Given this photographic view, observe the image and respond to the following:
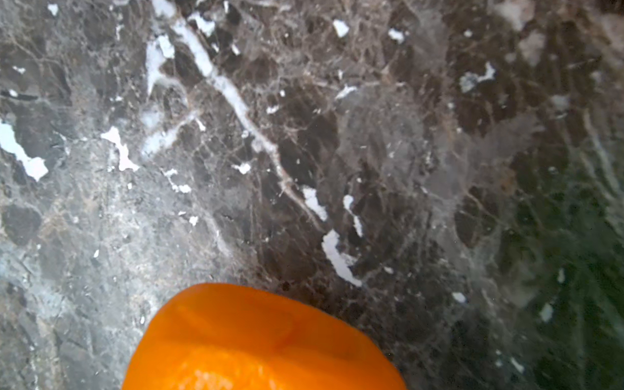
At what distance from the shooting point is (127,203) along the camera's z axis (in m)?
0.124

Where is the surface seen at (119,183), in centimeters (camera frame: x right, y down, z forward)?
(-7.7, -0.4, 12.4)

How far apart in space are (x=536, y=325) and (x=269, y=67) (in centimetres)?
12.8

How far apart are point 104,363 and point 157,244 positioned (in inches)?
1.96

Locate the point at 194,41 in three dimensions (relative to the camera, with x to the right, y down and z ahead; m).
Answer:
(-0.046, -0.056, 0.127)

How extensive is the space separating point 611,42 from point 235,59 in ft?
0.426

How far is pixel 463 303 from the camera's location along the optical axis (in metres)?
0.134

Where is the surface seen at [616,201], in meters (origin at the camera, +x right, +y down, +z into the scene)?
(0.101, 0.002, 0.138)

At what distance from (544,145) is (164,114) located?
0.138 meters

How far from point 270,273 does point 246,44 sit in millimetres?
82

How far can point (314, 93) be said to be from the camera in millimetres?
131

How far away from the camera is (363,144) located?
0.433ft

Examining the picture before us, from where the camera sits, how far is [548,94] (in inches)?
5.41

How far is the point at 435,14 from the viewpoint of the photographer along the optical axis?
135 mm

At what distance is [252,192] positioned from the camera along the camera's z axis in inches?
5.04

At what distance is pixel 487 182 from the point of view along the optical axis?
0.135 meters

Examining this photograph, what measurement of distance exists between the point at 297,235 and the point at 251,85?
0.184 feet

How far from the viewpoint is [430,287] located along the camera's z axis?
0.133 metres
